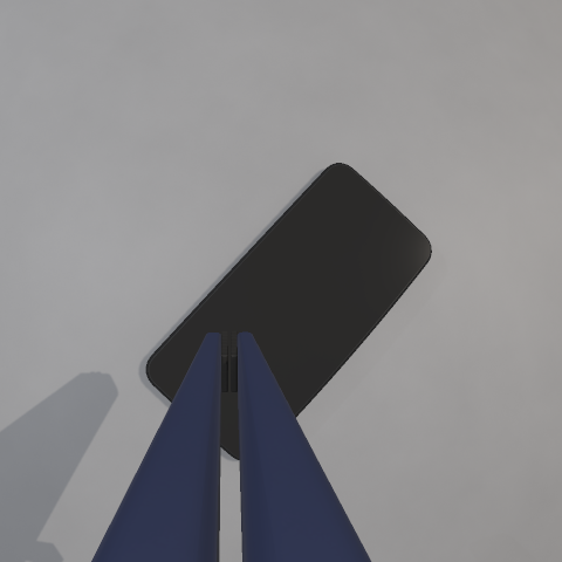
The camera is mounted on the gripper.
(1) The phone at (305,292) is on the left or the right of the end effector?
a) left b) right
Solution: b) right
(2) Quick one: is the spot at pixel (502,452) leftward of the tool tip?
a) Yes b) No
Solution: b) No
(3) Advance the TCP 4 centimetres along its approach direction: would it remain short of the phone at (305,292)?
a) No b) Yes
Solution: b) Yes
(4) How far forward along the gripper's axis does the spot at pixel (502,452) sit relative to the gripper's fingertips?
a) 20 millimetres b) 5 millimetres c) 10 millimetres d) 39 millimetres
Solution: d) 39 millimetres
